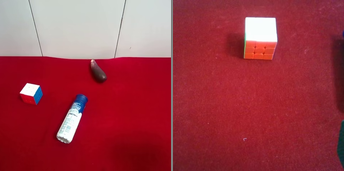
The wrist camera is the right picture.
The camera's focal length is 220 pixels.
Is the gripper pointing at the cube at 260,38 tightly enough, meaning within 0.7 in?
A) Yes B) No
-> B) No
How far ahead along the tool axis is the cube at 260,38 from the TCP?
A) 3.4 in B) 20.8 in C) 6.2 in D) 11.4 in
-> D) 11.4 in
